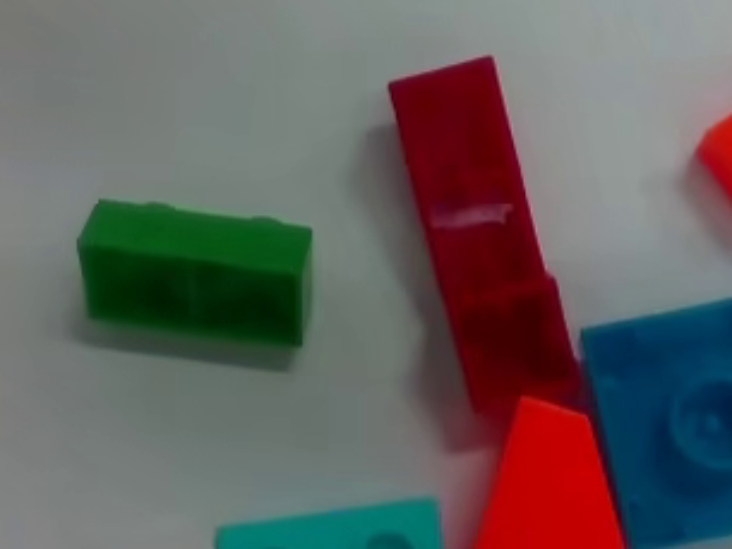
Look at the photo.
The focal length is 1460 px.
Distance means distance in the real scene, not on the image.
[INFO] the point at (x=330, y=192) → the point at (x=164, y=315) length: 31 millimeters.
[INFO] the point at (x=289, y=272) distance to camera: 196 millimeters.
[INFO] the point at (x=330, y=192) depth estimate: 217 millimeters.
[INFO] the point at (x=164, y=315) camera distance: 207 millimeters.
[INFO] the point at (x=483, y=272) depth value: 202 millimeters.
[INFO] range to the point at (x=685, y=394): 194 millimeters.
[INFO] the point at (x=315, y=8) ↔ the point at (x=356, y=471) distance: 70 millimeters.
